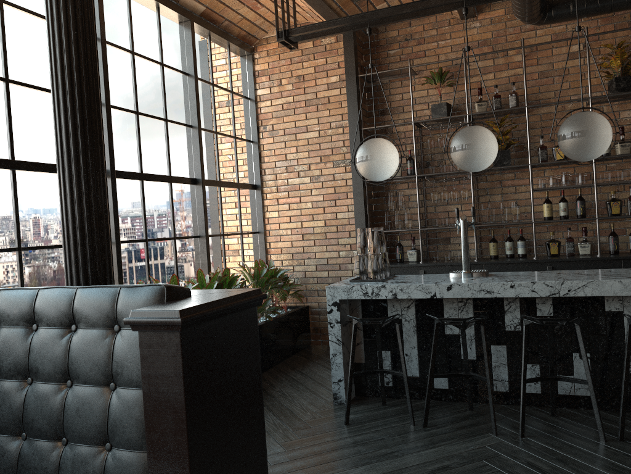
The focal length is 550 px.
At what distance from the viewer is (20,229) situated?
3513 mm

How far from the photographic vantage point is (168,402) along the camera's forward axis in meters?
1.48

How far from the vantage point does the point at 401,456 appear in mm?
3147

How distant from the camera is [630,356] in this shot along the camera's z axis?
3.24 m

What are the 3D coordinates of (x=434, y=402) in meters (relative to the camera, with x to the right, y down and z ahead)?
(0.88, 1.22, 4.04)

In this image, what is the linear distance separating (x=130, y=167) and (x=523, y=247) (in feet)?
12.6

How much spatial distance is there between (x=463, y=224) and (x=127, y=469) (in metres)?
3.08

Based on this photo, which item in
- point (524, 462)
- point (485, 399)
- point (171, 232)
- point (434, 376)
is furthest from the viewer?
point (171, 232)

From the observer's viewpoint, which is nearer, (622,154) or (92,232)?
(92,232)

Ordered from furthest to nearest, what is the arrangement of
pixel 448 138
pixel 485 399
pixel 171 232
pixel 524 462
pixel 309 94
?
pixel 309 94 → pixel 448 138 → pixel 171 232 → pixel 485 399 → pixel 524 462

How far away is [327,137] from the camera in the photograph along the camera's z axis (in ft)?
20.1

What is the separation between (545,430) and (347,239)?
3137mm

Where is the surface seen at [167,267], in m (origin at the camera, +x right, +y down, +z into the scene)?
(-1.32, 0.27, 4.88)

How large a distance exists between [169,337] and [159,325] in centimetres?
4

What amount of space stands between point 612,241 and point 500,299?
210 centimetres

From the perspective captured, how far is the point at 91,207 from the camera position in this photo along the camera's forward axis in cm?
234

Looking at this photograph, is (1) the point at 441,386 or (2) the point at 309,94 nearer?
(1) the point at 441,386

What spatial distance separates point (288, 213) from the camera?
20.9 ft

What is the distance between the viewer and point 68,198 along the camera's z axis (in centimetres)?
231

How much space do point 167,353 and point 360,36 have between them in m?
5.53

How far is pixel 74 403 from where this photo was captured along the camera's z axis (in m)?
1.69

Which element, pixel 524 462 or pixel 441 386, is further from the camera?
pixel 441 386

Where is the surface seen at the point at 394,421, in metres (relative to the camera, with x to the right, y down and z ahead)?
(0.53, 1.25, 3.72)
